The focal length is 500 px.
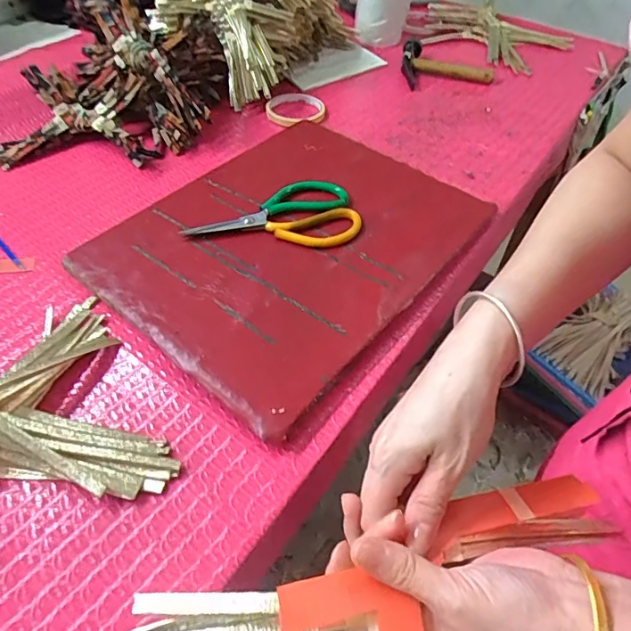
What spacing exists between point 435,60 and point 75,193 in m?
0.654

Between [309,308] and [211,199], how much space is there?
0.199 meters

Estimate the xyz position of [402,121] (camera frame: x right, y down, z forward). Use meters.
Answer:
(0.133, -0.298, 0.766)

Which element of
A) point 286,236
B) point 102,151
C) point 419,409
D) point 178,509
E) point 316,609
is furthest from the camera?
point 102,151

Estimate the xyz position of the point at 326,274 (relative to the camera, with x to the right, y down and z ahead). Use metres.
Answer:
(0.011, -0.043, 0.512)

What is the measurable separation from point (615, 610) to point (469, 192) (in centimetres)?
53.3

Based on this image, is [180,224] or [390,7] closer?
[180,224]

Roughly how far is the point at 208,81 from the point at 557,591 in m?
0.745

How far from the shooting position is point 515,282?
291 millimetres

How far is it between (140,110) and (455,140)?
1.480ft

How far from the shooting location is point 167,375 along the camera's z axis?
446mm

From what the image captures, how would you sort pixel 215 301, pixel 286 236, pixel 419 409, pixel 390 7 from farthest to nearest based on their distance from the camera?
pixel 390 7
pixel 286 236
pixel 215 301
pixel 419 409

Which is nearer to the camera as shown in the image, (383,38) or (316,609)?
(316,609)

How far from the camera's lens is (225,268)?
0.514 m

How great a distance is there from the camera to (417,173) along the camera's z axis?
66.9 centimetres

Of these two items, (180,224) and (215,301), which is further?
(180,224)

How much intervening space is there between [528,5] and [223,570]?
5.567ft

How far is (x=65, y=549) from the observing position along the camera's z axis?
35.6cm

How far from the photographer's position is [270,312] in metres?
0.481

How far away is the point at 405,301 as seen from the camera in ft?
1.645

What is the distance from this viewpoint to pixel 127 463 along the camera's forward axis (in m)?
0.387

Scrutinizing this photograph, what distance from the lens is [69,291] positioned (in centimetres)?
51.2

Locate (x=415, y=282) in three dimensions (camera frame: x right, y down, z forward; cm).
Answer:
(10.3, -3.4, 51.2)
